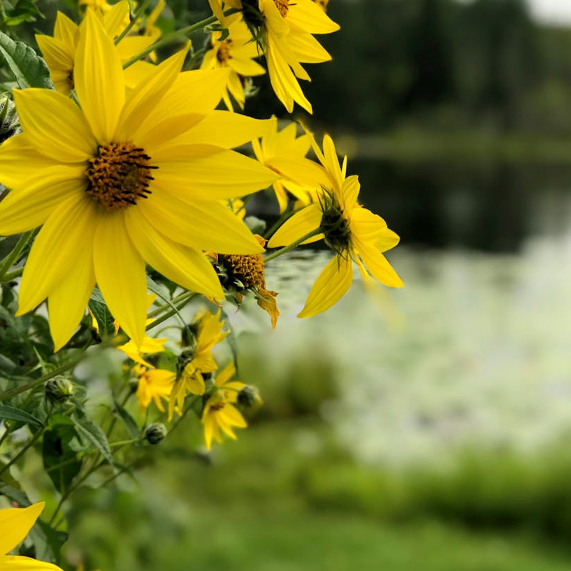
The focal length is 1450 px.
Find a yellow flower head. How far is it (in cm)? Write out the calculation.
Position in the image: (124, 184)
Edges: (51, 329), (186, 51)
Apparent span = sqrt((186 - 51)**2 + (329 - 51)**2) = 309 px
Real span ~ 7.9 cm
Distance = focal length * real span / apparent span = 1450 * 7.9 / 309 = 37.1 cm
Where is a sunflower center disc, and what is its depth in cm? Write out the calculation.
Position in the image: (118, 175)
Edges: (91, 196), (147, 154)
Apparent span = sqrt((147 - 91)**2 + (196 - 154)**2) = 70 px
Real span ~ 1.8 cm
Distance = focal length * real span / apparent span = 1450 * 1.8 / 70 = 37.3 cm
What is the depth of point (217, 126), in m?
0.370
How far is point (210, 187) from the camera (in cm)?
37.1
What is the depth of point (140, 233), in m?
0.374
